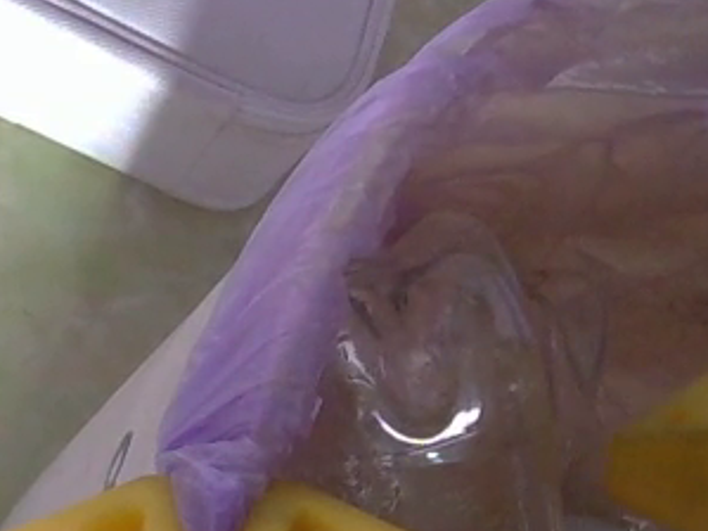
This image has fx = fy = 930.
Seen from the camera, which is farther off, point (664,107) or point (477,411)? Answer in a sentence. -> Of the two, point (664,107) and point (477,411), the farther is point (477,411).
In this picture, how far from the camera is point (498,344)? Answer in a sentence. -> Point (498,344) sits 224 mm from the camera.
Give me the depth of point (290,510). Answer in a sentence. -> From the lens, point (290,510) is about 84 mm away.
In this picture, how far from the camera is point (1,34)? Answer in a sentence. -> From where the picture was taken, point (1,34) is about 342 mm away.
